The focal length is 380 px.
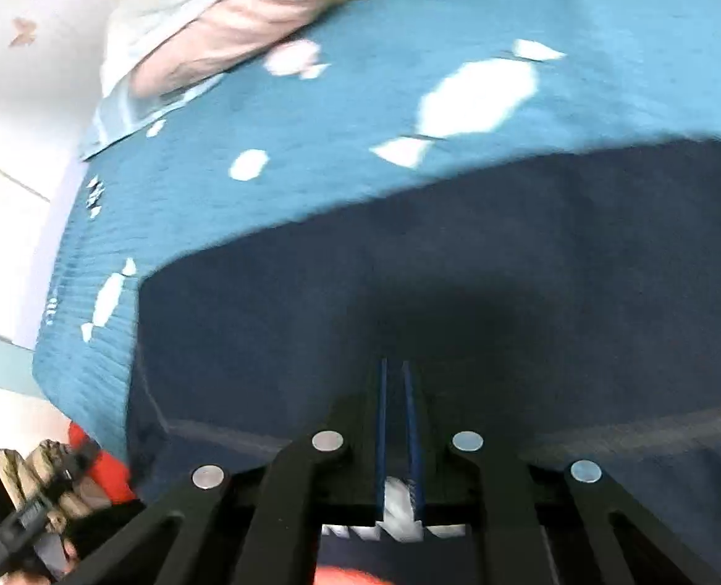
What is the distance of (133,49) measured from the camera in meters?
0.428

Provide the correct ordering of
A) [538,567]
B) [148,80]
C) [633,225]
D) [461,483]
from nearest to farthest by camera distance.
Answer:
[538,567]
[461,483]
[633,225]
[148,80]

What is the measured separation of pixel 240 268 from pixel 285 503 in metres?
0.251

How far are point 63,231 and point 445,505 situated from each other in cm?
90.4

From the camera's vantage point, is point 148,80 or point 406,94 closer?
point 406,94

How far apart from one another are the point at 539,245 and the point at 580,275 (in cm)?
2.9

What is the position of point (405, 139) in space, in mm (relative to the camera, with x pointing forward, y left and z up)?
(269, -33, 115)

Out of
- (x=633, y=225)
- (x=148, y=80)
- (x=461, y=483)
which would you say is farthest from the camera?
(x=148, y=80)

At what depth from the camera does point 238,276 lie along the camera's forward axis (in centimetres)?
29.1

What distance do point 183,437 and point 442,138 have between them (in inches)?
12.17

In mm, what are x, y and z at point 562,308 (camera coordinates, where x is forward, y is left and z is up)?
(173, -101, -9)

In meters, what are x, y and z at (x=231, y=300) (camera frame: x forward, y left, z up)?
(0.288, 0.101, -0.007)

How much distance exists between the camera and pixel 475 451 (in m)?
0.076

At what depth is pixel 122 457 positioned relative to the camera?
1.082 feet

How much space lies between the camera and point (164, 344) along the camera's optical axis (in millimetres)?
312

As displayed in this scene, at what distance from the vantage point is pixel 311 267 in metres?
0.261

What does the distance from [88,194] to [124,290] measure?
1.305 feet

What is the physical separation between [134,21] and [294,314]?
549 millimetres

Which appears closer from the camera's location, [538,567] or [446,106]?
[538,567]

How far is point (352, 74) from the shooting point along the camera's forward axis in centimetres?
33.2

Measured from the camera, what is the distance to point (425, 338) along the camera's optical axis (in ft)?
0.675

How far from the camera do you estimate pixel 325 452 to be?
0.257 feet

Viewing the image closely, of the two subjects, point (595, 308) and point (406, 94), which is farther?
point (406, 94)
